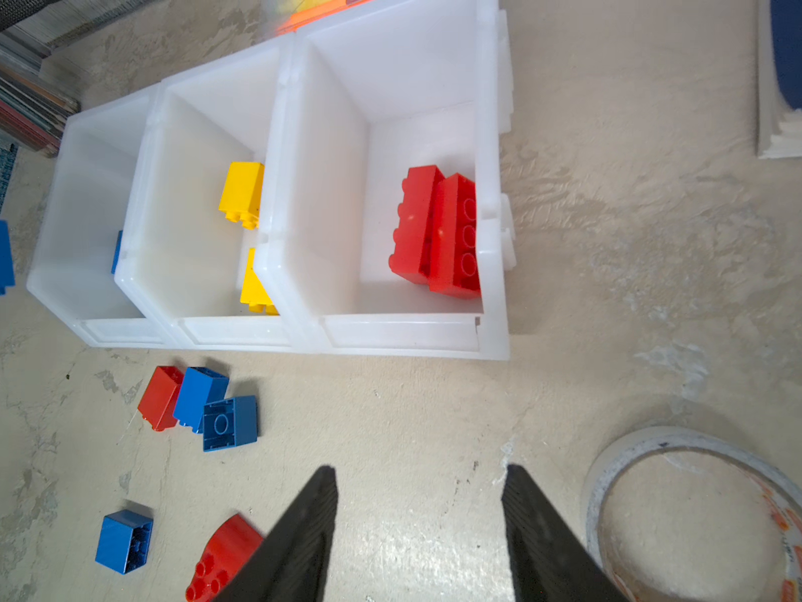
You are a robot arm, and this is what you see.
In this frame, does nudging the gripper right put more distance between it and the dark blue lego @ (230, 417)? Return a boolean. True
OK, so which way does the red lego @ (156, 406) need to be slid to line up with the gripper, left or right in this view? Right
